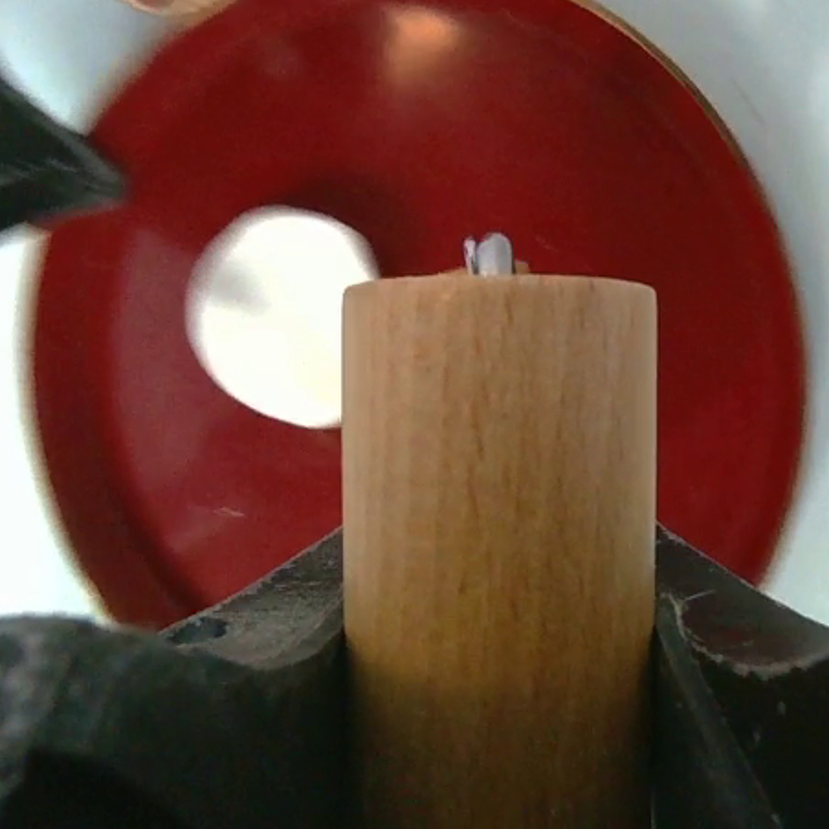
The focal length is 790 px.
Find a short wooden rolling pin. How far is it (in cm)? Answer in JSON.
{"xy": [496, 362], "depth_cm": 7.4}
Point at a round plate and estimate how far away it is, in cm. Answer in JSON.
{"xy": [409, 96], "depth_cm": 28.9}
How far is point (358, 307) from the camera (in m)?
0.081
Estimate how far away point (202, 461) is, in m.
0.333
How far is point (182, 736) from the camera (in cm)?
4.6
